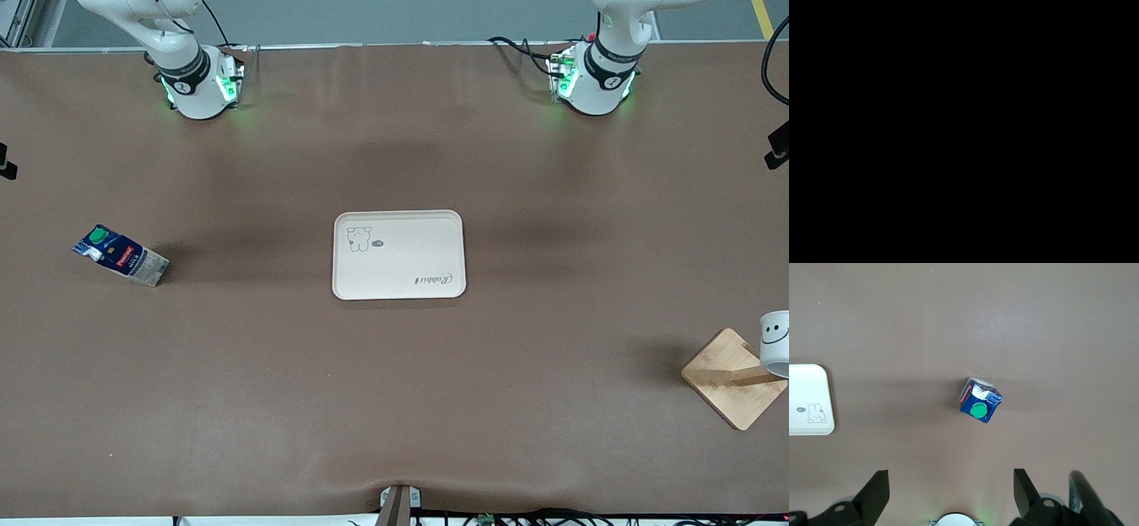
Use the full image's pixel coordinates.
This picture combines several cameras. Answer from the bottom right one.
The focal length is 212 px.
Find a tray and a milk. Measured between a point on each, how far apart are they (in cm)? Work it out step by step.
Tray: at (808, 400), depth: about 63.6 cm
Milk: at (979, 401), depth: about 46.7 cm
Difference across the image: about 50.7 cm
Depth difference = 63.6 - 46.7 = 16.9 cm
Straight-line distance = sqrt(difference across the image^2 + depth difference^2) = sqrt(50.7^2 + 16.9^2) = 53.4 cm
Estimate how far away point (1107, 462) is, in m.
0.66
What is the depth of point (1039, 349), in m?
0.59
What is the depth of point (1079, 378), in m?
0.61
